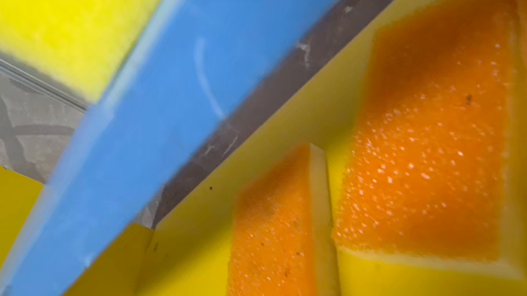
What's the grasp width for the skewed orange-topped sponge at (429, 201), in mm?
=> My estimate is 70 mm.
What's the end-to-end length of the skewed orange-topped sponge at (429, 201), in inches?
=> That's around 4.6 in.
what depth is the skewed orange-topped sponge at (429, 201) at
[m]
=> Depth: 0.138 m.
